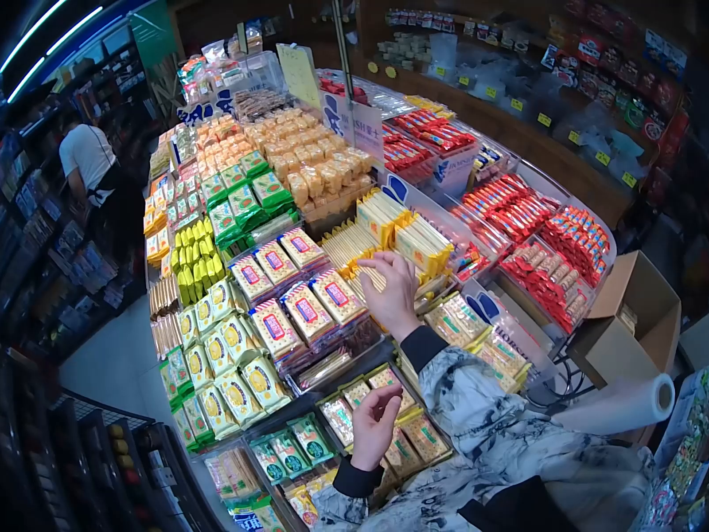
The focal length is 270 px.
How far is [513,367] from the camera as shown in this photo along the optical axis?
46.1 cm

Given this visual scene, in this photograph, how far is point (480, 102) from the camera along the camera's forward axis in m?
1.788

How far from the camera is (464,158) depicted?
2.490 feet

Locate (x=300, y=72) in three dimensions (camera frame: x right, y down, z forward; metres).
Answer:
(-0.174, -0.583, 0.664)

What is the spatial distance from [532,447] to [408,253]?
1.476 feet

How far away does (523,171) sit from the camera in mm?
1001

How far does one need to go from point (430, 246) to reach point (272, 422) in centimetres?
55.0

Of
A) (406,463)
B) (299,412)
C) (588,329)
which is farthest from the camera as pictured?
(588,329)

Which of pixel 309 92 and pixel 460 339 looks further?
pixel 309 92

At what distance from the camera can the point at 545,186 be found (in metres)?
0.959

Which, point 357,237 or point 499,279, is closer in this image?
point 357,237

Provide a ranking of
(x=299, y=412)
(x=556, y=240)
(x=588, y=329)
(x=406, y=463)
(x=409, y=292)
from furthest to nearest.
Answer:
(x=556, y=240)
(x=588, y=329)
(x=299, y=412)
(x=406, y=463)
(x=409, y=292)

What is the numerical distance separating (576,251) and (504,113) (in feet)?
5.240

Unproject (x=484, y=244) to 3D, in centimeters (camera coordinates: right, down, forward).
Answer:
(36.3, -5.8, 70.2)

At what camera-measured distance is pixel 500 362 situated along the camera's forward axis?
47.2cm

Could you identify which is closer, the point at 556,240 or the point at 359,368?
the point at 359,368

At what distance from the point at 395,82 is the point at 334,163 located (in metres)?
2.539

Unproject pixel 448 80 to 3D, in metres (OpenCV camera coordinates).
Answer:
(0.800, -1.625, 1.885)

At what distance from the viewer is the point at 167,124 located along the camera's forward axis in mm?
3370

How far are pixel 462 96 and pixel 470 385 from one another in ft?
7.766

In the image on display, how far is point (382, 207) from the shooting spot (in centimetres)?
61.9

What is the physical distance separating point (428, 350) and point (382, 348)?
0.911ft

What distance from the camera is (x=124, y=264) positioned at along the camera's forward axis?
1.703 m
